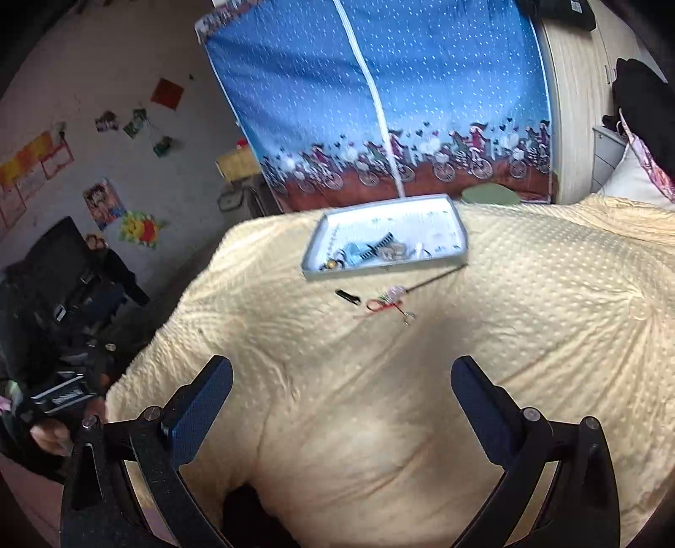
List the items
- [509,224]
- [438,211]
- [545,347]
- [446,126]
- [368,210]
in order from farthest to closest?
[446,126]
[368,210]
[438,211]
[509,224]
[545,347]

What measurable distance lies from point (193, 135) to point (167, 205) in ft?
2.631

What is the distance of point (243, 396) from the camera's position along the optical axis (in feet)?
1.118

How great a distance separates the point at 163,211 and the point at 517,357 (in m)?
2.506

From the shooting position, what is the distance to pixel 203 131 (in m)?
2.098

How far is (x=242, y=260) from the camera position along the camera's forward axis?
750 mm

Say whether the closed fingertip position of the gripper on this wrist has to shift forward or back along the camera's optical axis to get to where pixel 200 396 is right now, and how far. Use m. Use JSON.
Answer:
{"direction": "back", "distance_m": 0.054}

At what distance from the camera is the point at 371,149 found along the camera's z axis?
104.2 centimetres

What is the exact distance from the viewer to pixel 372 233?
0.621 m

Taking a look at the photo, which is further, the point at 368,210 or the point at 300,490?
the point at 368,210

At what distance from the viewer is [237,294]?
21.74 inches

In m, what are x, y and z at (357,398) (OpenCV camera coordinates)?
(0.024, 0.153, 0.322)

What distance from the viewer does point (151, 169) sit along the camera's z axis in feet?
5.480

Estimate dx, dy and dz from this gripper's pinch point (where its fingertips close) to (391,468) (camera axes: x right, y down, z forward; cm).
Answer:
(5.9, 17.6, 11.0)

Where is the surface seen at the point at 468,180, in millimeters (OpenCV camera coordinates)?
(576, -466, 993)

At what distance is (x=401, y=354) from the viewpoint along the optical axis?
1.204ft

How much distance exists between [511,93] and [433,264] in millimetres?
892

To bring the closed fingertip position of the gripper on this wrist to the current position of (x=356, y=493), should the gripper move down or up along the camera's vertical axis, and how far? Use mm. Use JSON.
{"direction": "down", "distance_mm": 203}

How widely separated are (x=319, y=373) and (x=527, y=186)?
1210 millimetres

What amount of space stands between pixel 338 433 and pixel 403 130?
1088 mm

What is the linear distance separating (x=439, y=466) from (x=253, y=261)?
65.8 cm

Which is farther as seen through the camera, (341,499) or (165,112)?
(165,112)

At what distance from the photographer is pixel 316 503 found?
8.83 inches

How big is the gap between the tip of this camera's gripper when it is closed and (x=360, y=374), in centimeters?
24.7

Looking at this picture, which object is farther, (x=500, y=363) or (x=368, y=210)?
(x=368, y=210)

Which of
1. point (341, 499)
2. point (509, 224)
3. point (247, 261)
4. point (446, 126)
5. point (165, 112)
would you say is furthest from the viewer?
point (165, 112)

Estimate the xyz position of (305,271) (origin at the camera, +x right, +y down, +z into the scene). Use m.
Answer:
(-0.072, -0.027, 0.547)
